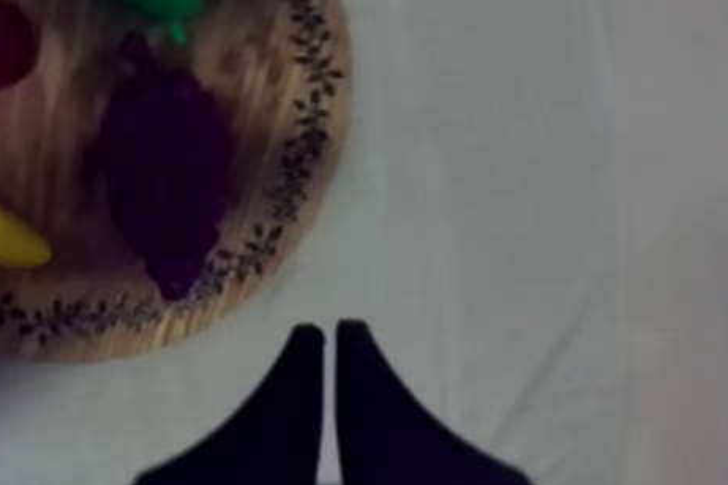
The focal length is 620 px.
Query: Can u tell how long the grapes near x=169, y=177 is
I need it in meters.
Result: roughly 0.089 m
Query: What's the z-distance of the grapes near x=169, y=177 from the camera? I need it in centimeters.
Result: roughly 27.1 cm
